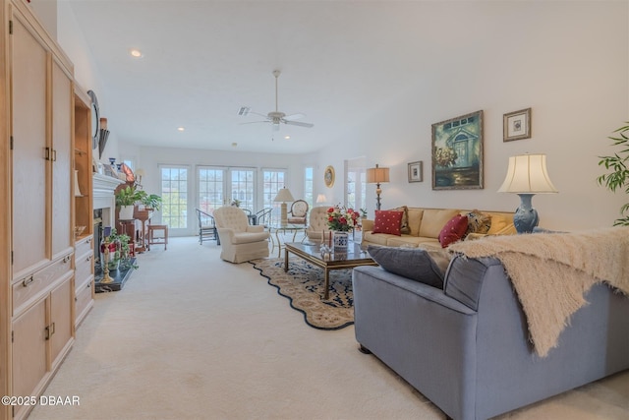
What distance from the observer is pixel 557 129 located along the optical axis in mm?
3287

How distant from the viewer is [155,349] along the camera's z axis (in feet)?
7.18

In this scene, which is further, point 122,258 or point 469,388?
point 122,258

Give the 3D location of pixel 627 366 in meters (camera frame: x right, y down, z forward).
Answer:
(1.87, 0.94, 1.87)

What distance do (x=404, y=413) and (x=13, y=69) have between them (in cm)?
242

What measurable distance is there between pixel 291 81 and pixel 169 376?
3.98 m

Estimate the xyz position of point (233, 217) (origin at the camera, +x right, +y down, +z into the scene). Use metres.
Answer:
(-1.47, 0.14, 5.66)

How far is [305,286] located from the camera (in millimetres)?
3707

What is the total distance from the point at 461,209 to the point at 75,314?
14.7ft

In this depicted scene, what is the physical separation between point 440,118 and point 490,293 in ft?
13.1

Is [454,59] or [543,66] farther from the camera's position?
[454,59]

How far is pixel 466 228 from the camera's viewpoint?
3.82 meters

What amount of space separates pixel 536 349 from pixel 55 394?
2.44 m

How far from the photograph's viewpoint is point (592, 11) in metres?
2.97

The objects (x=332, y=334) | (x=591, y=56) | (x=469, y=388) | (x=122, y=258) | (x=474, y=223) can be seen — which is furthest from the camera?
(x=122, y=258)

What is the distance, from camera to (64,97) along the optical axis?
2088 mm

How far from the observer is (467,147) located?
4.33m

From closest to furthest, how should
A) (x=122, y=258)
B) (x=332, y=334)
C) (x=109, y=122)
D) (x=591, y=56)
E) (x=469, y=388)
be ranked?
(x=469, y=388) → (x=332, y=334) → (x=591, y=56) → (x=122, y=258) → (x=109, y=122)

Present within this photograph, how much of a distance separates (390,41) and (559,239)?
2.97 m

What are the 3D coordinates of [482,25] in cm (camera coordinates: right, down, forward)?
(194, -214, 361)

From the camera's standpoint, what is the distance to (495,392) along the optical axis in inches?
56.2

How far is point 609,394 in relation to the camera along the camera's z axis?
1.71m
